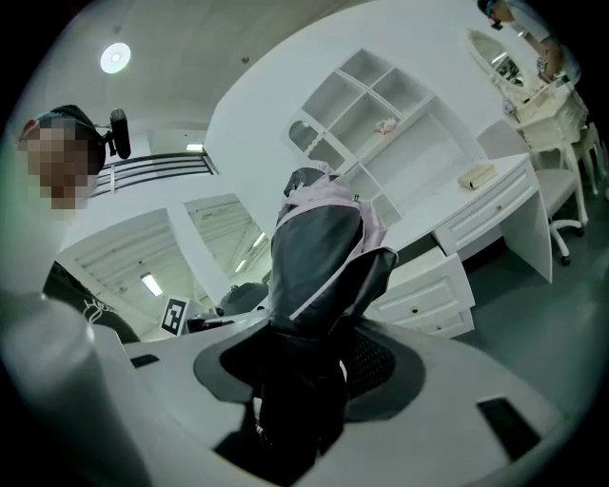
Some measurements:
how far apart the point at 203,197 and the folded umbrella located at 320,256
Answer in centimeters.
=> 224.6 cm.
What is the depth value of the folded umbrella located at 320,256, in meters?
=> 0.091 m.
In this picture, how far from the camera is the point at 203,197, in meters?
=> 1.699 m.
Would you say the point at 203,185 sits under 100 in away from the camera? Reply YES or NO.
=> YES.
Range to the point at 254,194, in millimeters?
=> 1903 mm.
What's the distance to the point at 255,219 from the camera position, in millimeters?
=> 2059 mm.
